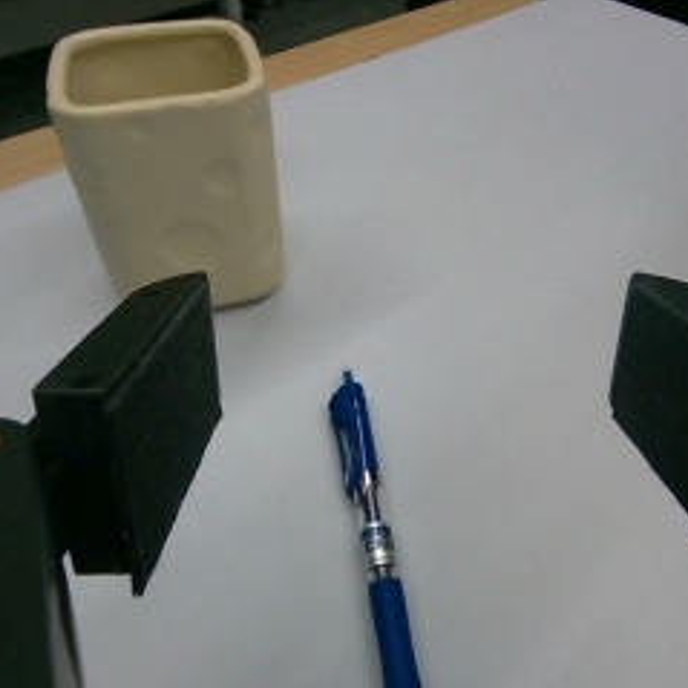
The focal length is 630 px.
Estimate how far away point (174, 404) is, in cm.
8.9
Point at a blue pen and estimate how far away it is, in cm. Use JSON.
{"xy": [346, 407], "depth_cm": 25.8}
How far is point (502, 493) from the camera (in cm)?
24.2
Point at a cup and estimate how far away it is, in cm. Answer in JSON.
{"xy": [159, 110], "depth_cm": 22.8}
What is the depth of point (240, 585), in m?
0.22
